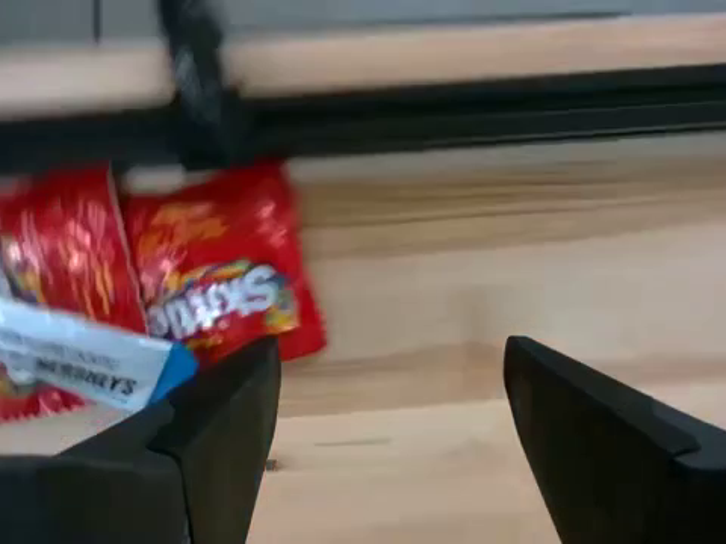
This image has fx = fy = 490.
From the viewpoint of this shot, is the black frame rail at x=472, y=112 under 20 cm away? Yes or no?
yes
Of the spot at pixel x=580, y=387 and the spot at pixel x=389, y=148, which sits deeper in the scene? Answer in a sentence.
I think the spot at pixel x=389, y=148.
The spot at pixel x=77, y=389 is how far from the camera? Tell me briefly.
Around 16.2 cm.
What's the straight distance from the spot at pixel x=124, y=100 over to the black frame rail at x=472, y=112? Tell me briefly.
approx 11.9 cm
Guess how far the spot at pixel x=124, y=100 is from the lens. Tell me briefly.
Roughly 16.2 cm.
